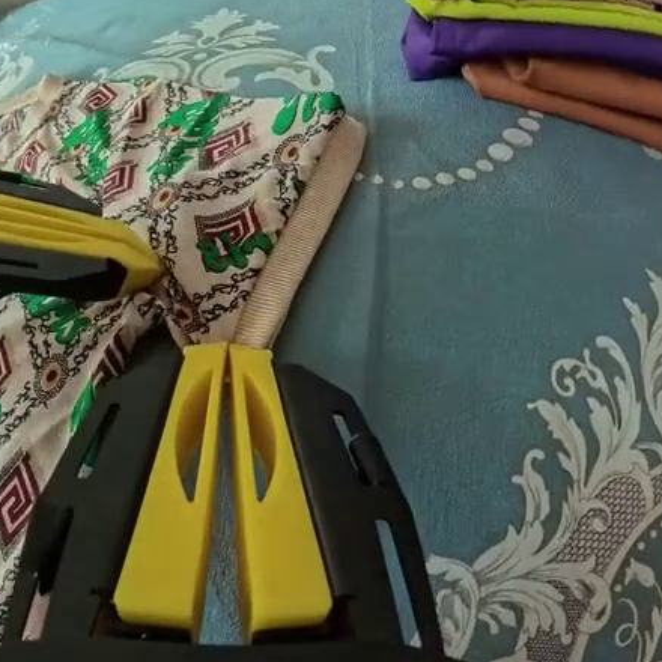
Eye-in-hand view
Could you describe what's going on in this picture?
Yellow and black gripper jaws are holding or touching a cream patterned garment with green, maroon and black designs. It lies on a blue cloth decorated with pale scrolls and dots. A stack of folded fabrics sits in the upper right corner.
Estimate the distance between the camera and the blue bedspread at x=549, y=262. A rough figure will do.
213 millimeters
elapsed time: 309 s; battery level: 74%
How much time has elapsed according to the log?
309 s
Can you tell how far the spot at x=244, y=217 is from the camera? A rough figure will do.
227 millimeters
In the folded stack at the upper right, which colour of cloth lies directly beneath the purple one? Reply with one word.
Brown
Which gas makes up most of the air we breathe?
Nitrogen
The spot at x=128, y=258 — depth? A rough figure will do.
172 millimeters
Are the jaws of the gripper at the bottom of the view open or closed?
Closed, or nearly so
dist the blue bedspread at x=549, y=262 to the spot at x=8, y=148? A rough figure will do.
445 millimeters
